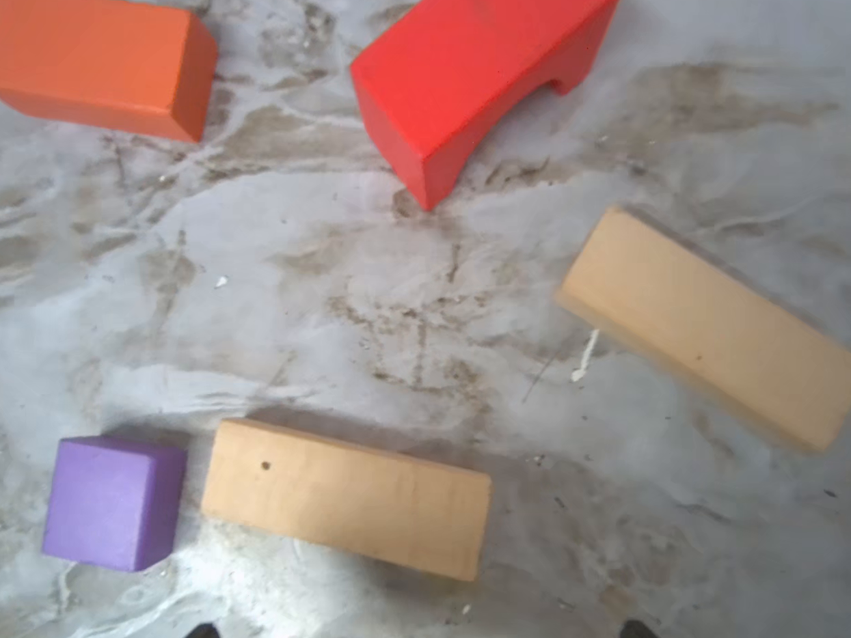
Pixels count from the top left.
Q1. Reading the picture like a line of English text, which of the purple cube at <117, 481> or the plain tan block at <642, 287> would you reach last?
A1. the plain tan block

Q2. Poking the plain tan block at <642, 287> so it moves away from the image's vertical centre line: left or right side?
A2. left

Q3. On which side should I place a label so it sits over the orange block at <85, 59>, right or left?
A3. left

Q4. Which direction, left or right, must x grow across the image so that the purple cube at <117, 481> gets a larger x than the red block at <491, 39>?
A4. left

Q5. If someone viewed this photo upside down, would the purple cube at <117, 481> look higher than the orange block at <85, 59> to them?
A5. yes

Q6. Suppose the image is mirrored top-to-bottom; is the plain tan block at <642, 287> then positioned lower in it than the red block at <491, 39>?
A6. no

